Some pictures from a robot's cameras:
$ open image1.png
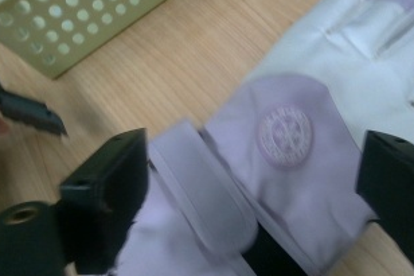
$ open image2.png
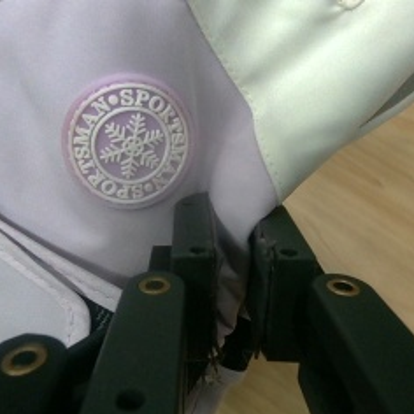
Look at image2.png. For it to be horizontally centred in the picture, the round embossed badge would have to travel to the right.
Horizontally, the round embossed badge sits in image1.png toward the right.
